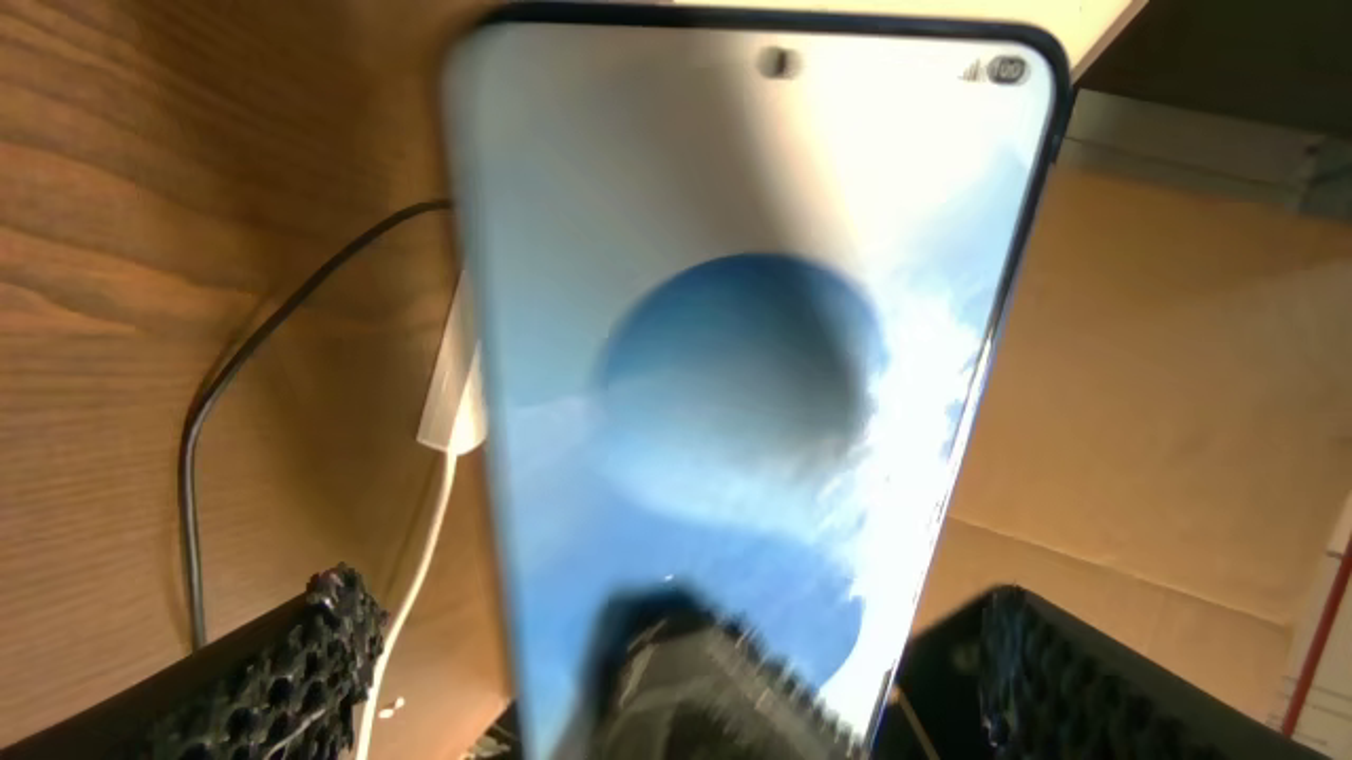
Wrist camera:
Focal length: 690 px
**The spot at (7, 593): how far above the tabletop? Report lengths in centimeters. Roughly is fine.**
0

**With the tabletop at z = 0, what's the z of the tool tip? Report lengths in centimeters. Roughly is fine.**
21

